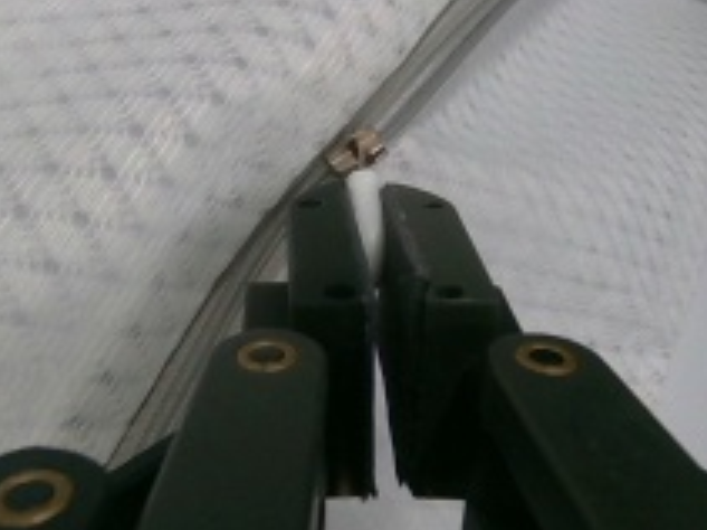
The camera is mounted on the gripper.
What is the distance between the camera and the spot at [678, 172] (inches)? 8.6
Now find how far the spot at [169, 306] is from the spot at [259, 152]. (Unit: inches) 1.7
Distance, the spot at [624, 5] to the spot at [5, 427] (inches)? 8.6
Find the depth of the spot at [688, 353]. (Unit: inches) 7.7
What is the true 3D distance from the spot at [688, 353] to the spot at [678, 172] (inches)? 2.2
From the viewpoint of this shot, is the spot at [5, 427] under 10 in away? yep
